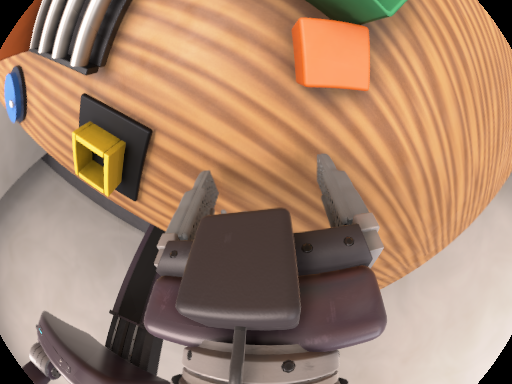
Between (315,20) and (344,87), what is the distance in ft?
0.16

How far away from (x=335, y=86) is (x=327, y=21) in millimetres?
46

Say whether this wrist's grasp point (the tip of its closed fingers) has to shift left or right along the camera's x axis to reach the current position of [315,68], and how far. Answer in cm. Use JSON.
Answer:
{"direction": "right", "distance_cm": 3.0}

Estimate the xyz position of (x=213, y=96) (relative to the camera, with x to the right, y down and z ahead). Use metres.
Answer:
(-0.037, -0.082, 0.134)

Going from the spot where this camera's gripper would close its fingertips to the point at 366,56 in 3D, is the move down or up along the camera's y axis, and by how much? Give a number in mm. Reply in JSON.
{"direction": "up", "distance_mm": 75}

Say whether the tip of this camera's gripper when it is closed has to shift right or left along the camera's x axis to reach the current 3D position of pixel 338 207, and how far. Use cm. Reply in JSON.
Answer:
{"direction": "right", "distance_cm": 4.0}

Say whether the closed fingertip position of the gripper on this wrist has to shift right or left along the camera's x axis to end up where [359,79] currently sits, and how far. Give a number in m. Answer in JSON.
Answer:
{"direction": "right", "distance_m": 0.063}

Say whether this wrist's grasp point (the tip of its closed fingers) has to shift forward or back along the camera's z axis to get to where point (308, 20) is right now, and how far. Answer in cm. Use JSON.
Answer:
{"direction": "back", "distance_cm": 9.0}

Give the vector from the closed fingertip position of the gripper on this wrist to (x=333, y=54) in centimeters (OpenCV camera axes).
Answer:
(4.2, -7.2, -7.7)

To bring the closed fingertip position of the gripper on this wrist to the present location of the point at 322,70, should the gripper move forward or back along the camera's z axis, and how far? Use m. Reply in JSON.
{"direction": "back", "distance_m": 0.069}

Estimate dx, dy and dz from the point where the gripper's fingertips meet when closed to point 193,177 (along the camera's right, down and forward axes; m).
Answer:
(-0.078, -0.001, 0.033)

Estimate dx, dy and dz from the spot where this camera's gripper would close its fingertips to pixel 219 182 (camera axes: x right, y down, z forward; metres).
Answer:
(-0.048, 0.005, 0.036)

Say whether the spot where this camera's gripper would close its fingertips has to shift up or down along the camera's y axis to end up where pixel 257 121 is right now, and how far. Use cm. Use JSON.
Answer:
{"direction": "up", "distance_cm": 4.7}

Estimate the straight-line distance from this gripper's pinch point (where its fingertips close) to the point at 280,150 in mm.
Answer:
30

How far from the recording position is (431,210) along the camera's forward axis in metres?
0.21

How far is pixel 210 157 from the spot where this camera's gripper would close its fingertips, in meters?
0.06

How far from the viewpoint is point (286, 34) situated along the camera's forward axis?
9.8cm

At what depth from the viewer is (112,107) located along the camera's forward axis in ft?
0.44

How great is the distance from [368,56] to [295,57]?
5.4cm

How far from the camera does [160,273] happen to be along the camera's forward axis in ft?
0.22
